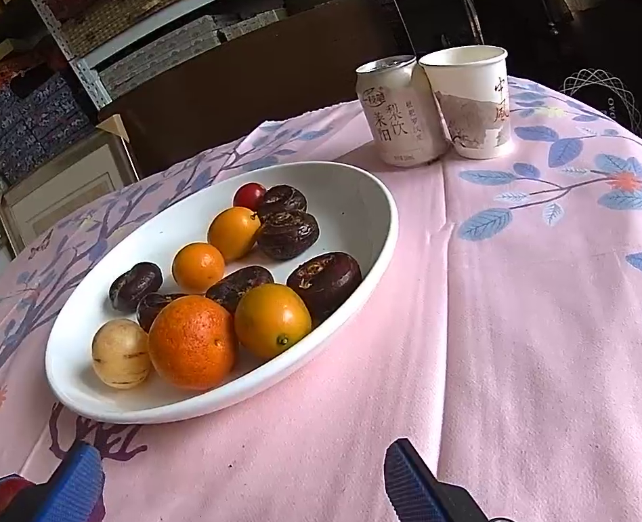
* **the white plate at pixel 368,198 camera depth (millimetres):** 283
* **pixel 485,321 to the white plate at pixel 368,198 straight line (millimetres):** 124
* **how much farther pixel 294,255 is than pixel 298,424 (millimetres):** 100
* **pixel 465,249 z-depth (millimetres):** 240
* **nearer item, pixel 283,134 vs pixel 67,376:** pixel 67,376
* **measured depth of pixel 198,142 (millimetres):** 1175
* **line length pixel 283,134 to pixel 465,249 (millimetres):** 365
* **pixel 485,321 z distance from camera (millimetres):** 193
